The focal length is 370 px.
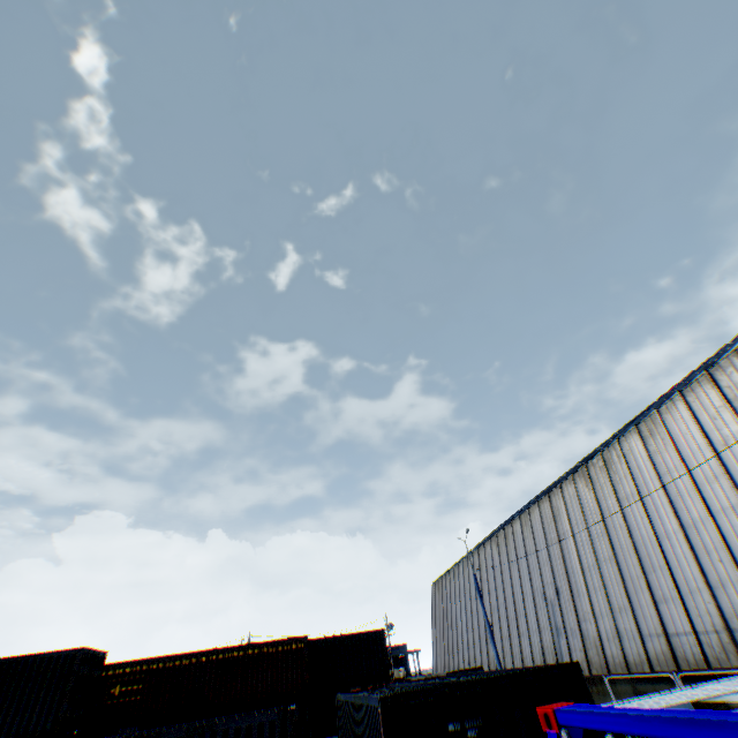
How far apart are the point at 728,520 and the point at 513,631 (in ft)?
61.6

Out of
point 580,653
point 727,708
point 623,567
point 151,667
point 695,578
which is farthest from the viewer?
point 151,667

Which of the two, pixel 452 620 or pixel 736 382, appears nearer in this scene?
pixel 736 382

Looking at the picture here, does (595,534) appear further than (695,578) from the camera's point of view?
Yes

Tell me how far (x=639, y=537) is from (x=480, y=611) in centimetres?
2021

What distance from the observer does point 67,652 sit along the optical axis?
52.4 feet

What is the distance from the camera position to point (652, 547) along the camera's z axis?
55.0 ft

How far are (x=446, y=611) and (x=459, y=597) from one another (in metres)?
4.35

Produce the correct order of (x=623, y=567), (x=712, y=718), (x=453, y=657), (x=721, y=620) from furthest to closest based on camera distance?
1. (x=453, y=657)
2. (x=623, y=567)
3. (x=721, y=620)
4. (x=712, y=718)

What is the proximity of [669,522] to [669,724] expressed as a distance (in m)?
19.0

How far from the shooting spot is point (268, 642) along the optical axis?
920 inches

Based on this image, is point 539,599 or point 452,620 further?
point 452,620

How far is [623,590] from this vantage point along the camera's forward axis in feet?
58.2

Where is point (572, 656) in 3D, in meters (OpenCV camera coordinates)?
(11.29, 15.96, 20.47)

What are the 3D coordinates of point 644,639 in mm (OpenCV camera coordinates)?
(12193, 11988, 16359)

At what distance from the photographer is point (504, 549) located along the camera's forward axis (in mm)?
30078

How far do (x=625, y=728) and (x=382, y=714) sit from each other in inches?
332

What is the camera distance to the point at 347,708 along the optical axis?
13906 millimetres

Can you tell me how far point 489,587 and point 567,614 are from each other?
11080 millimetres

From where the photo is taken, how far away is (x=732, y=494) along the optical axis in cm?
1378

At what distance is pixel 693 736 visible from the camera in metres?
1.75

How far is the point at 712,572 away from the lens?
14.0 metres

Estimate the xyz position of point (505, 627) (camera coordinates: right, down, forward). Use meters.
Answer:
(10.31, 19.53, 27.84)
